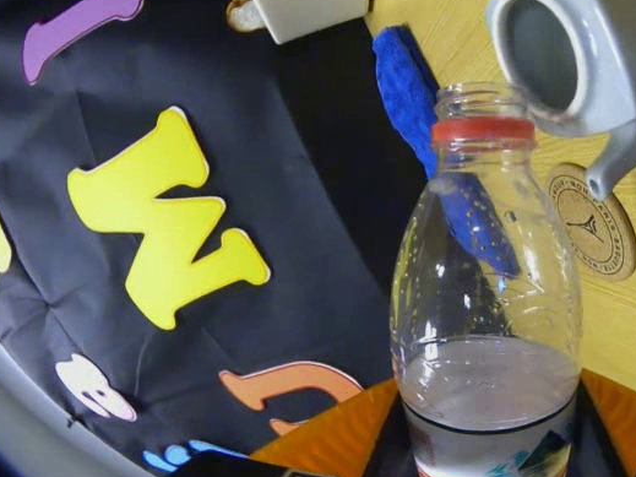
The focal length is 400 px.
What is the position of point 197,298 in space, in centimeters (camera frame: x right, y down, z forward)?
(-23.3, 12.3, 69.9)

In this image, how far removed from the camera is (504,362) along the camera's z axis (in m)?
0.085

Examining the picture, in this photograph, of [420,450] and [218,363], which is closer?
[420,450]

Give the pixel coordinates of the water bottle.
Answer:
[484,341]

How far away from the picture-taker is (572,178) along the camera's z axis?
26.5 centimetres

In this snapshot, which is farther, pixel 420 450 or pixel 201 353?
pixel 201 353

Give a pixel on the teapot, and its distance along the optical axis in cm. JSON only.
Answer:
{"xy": [597, 41], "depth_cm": 8.0}

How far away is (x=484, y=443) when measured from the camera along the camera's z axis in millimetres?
86

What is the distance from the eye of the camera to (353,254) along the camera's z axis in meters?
0.623

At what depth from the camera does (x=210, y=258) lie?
67.0 centimetres

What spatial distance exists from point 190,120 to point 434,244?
2.050 ft

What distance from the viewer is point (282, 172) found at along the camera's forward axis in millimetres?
614

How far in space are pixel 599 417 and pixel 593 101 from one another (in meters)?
0.118

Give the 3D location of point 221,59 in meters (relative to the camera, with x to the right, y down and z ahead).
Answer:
(-0.195, -0.319, 0.587)

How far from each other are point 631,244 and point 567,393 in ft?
0.711

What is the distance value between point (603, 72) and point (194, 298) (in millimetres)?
717

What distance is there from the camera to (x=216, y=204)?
64.5 cm

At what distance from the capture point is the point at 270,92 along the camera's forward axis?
590 millimetres
